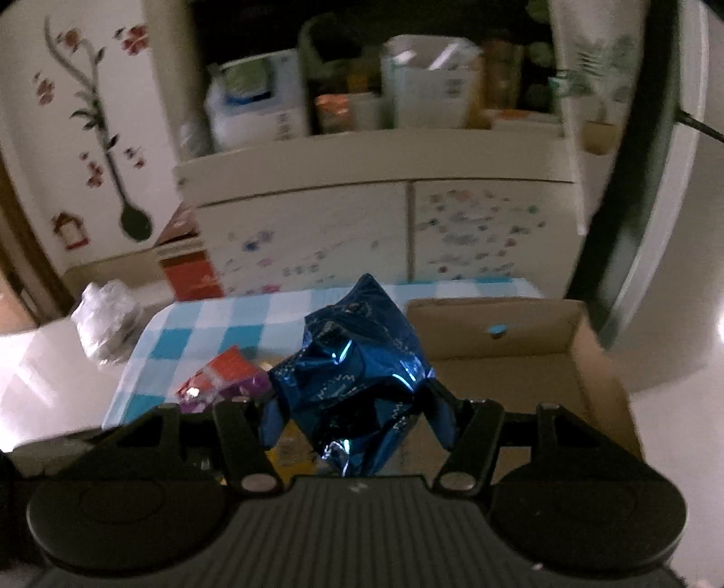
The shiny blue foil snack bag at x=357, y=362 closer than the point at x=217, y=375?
yes
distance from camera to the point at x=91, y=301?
The point at x=91, y=301 has a depth from the camera of 65.9 centimeters.
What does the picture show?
A black gripper holds a shiny blue foil bag over a table with a blue-and-white checked cloth, an open cardboard box and some colourful packets, with a cluttered shelf behind.
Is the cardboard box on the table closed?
No, the cardboard box is open at the top.
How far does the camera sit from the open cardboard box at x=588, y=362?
In this image, the depth of the open cardboard box at x=588, y=362 is roughly 28.9 centimeters.
